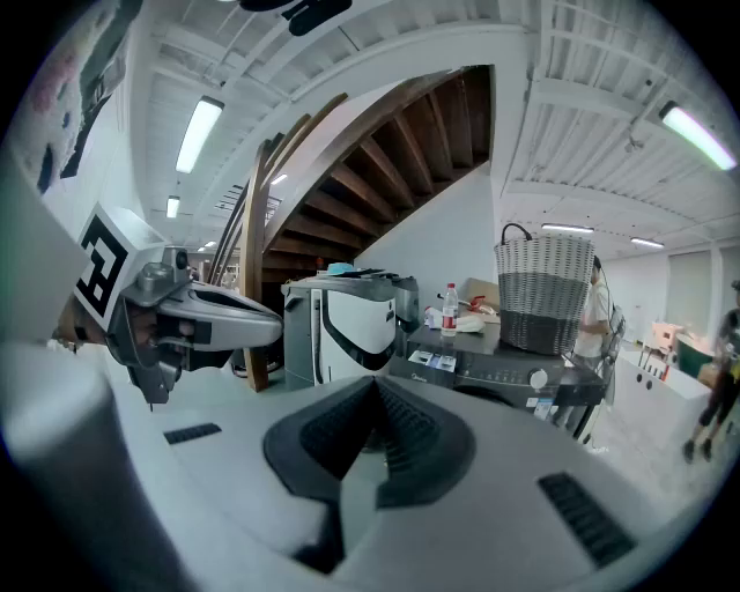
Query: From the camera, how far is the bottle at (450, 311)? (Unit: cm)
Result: 69.2
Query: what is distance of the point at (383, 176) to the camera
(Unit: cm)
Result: 128.7
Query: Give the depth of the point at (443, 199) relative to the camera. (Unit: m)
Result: 1.806
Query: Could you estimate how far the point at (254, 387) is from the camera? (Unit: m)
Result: 1.308
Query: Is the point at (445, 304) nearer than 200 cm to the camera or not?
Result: Yes
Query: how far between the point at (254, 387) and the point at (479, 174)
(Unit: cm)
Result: 324.1
